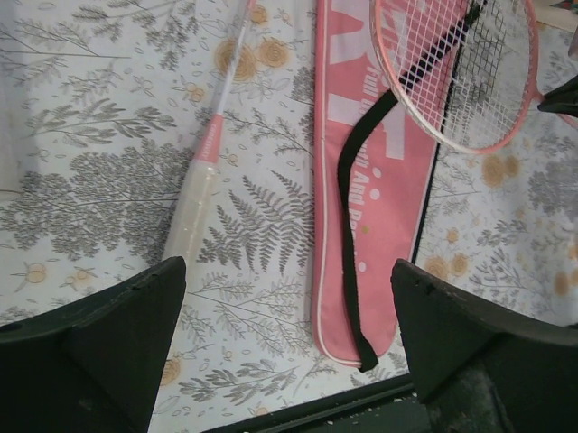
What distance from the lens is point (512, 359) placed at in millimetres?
67

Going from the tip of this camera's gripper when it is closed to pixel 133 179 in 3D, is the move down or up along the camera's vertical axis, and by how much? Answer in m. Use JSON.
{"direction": "up", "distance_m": 0.053}

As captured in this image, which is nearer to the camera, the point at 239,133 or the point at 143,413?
the point at 143,413

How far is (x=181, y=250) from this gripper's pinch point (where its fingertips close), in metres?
0.158

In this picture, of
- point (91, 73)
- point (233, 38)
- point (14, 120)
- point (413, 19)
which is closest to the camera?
point (14, 120)

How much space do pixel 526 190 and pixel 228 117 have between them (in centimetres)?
43.7

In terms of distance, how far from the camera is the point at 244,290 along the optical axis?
32.6 cm

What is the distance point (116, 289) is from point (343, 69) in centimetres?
33.1

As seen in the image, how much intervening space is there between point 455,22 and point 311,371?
1.462 feet

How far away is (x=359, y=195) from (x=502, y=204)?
249mm

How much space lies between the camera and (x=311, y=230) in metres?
0.356

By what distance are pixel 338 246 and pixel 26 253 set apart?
0.257m

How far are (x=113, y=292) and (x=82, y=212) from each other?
8.19 inches

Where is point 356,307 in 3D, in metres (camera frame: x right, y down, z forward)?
(0.066, 0.088, 0.353)

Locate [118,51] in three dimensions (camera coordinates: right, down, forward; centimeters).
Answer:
(-14.2, -13.9, 28.9)

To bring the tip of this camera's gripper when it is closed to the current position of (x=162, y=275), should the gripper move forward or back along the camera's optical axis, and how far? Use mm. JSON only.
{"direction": "back", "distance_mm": 27}

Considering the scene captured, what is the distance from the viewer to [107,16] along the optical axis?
0.286 meters

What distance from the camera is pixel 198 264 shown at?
0.309 meters

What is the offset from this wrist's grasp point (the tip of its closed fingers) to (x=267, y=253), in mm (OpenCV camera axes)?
(-20, 13, 187)

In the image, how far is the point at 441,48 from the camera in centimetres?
42.1

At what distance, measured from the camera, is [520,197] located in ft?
1.629

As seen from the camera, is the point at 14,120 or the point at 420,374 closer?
the point at 420,374

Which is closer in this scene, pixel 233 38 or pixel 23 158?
pixel 23 158

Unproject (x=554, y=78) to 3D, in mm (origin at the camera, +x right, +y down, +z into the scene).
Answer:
(410, -219, 541)

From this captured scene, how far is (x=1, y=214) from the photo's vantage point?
25.3cm

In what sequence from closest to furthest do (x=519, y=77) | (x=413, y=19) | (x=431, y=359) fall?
(x=431, y=359), (x=413, y=19), (x=519, y=77)

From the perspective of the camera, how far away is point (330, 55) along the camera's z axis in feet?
1.173
